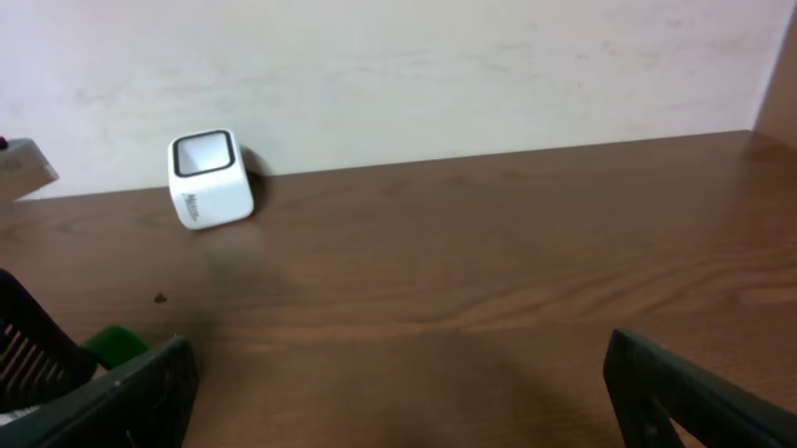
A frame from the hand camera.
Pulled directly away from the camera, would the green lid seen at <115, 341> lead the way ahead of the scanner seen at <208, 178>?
No.
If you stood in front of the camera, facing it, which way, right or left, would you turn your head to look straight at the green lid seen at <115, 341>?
Right.
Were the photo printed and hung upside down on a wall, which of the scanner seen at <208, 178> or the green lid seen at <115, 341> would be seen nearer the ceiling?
The green lid.
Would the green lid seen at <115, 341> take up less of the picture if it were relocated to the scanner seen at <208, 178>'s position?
Yes.
